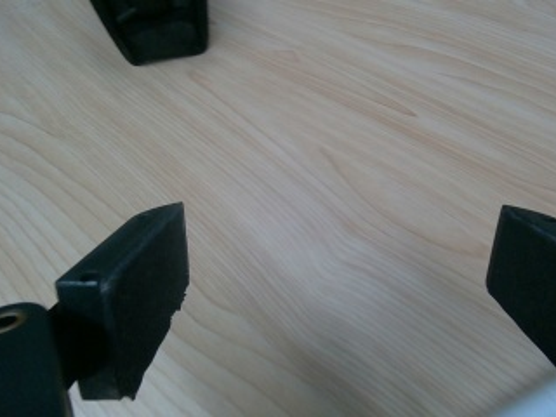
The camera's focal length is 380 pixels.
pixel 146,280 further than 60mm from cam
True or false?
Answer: True
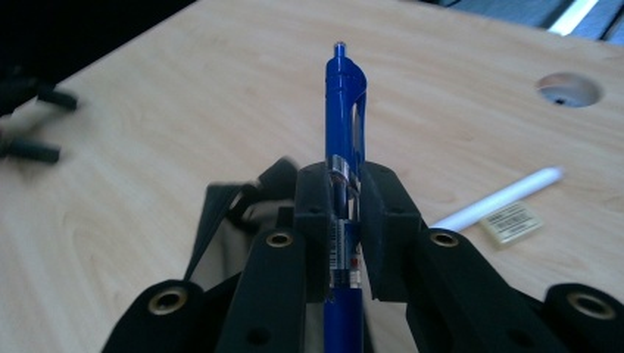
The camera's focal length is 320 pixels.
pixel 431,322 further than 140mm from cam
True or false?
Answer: False
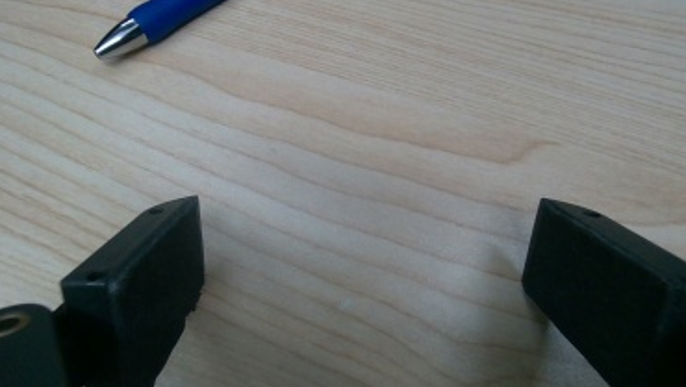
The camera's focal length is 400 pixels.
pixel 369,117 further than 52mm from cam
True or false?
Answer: True
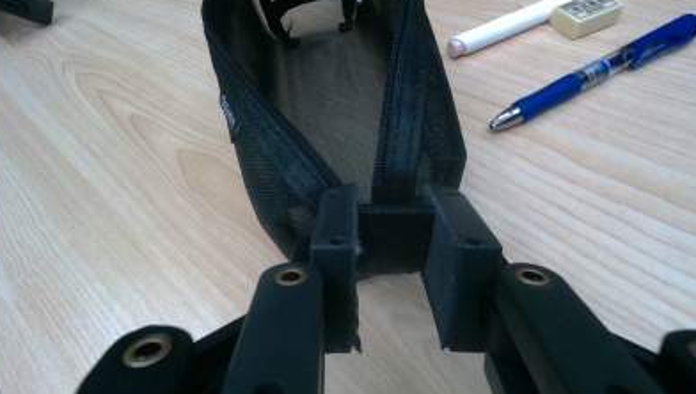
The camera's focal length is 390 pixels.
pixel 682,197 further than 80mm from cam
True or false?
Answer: True
